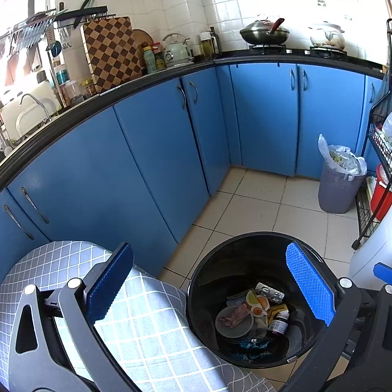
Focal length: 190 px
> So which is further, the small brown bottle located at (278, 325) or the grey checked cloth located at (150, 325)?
the small brown bottle
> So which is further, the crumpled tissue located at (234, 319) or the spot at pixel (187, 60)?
the spot at pixel (187, 60)
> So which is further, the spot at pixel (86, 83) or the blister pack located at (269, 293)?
the spot at pixel (86, 83)
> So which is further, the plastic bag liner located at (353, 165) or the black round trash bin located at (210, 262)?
the plastic bag liner
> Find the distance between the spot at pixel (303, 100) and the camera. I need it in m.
0.744 metres
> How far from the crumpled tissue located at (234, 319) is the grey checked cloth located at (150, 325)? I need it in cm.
26.9 centimetres
